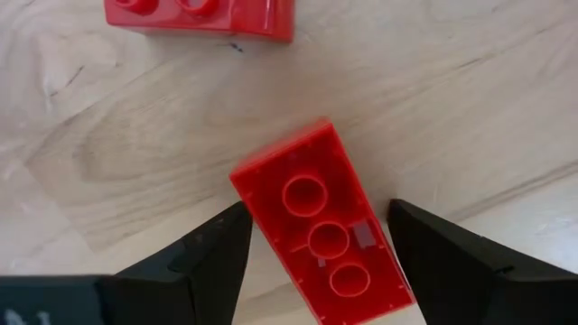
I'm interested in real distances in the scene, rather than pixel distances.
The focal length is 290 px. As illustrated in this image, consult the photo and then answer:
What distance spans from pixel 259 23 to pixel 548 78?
0.311ft

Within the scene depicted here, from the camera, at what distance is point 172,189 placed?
10.5 centimetres

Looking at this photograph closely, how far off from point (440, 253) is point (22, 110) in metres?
0.14

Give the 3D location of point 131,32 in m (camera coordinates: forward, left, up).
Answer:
(0.089, 0.049, 0.041)

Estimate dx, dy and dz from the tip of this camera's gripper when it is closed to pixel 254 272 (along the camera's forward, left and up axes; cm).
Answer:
(0.7, 2.5, -2.4)

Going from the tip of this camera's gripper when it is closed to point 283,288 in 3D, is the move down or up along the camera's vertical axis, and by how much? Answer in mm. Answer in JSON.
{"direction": "down", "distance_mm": 31}

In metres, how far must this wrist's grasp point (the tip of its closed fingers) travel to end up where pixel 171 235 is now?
0.06

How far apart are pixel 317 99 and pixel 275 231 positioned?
4.5cm

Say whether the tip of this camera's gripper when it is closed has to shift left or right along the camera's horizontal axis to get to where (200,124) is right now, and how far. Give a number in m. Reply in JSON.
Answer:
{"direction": "left", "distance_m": 0.041}

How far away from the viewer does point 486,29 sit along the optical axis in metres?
0.09

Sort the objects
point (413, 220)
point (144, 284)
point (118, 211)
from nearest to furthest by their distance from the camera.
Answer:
point (144, 284), point (413, 220), point (118, 211)

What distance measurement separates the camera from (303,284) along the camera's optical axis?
0.10 m

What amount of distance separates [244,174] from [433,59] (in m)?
0.07

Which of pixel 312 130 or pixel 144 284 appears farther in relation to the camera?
pixel 312 130

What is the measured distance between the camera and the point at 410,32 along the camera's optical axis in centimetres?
9.0

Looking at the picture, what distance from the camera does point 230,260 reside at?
0.273 feet

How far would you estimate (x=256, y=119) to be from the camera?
9.8 cm

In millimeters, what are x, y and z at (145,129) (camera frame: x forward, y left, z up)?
(98, 49, 12)

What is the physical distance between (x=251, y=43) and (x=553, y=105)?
0.336ft

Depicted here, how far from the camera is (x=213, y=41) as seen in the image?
0.296 feet

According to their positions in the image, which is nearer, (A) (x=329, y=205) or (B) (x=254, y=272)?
(A) (x=329, y=205)

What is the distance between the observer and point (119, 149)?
0.10m

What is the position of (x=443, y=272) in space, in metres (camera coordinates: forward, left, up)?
(0.072, -0.038, -0.027)

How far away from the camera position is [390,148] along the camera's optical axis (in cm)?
10.2

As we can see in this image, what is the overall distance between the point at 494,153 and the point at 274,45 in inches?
3.34

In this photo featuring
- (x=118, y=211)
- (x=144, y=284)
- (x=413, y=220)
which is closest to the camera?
(x=144, y=284)

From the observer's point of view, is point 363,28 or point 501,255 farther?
point 363,28
